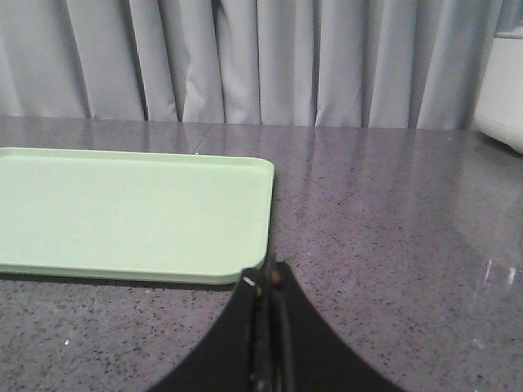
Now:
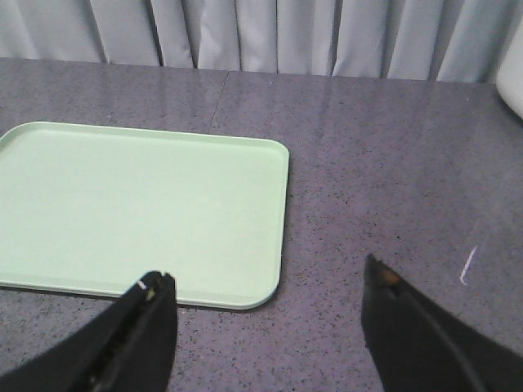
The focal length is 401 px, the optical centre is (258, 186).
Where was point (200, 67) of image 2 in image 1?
[185, 120]
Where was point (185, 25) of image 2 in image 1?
[171, 80]
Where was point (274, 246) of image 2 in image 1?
[260, 234]
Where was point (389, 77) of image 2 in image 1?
[370, 127]
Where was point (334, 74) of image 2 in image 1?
[317, 124]
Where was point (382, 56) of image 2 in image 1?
[362, 105]
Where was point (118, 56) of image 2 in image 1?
[103, 111]
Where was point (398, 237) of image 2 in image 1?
[400, 228]
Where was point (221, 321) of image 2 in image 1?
[194, 299]
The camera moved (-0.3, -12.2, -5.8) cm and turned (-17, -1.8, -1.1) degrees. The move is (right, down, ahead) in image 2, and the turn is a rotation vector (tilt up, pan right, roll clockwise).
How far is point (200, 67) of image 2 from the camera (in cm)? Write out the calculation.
Match in image 1: (185, 120)
Lens distortion: small
Without the rotation = (185, 120) rotated by (17, 1.8, 1.1) degrees = (194, -13)
Parallax in y = -13 - 67 = -80 px
Pixels from centre = -13 - 186 = -199 px
Depth = (focal length * move down - pixels from centre * move ahead) / parallax = (401 * (-12.2) - (-199) * (-5.8)) / (-80) = (-4892.2 - 1154.2) / (-80) = -6046.4 / (-80) = 75.6 cm
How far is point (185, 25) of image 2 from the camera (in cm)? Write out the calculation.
Match in image 1: (171, 80)
Lens distortion: small
Without the rotation = (171, 80) rotated by (17, 1.8, 1.1) degrees = (177, -63)
Parallax in y = -63 - 25 = -88 px
Pixels from centre = -63 - 186 = -249 px
Depth = (focal length * move down - pixels from centre * move ahead) / parallax = (401 * (-12.2) - (-249) * (-5.8)) / (-88) = (-4892.2 - 1444.2) / (-88) = -6336.4 / (-88) = 72.0 cm
